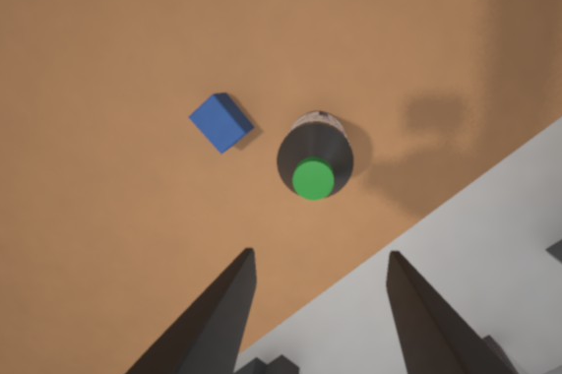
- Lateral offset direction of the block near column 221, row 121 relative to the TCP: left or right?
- Left
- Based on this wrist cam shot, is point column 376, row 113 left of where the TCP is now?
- No
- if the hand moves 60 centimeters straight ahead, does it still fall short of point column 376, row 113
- No
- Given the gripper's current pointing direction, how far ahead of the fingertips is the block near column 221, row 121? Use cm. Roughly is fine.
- About 23 centimeters
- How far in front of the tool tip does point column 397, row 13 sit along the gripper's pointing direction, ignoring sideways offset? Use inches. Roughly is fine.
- About 11 inches
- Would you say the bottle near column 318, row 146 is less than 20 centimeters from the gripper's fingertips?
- Yes
